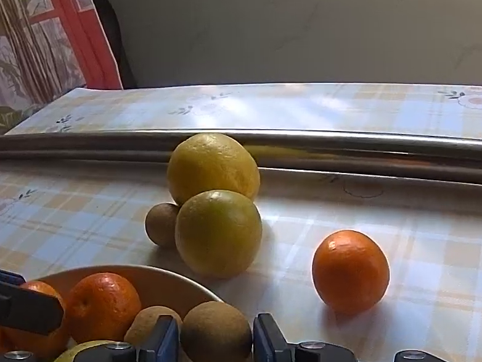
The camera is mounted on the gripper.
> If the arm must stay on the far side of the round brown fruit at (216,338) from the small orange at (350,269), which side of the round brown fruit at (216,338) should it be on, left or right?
Left.
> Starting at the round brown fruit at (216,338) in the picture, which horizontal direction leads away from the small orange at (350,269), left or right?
Left.
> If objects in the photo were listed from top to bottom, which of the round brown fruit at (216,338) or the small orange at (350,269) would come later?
The round brown fruit.
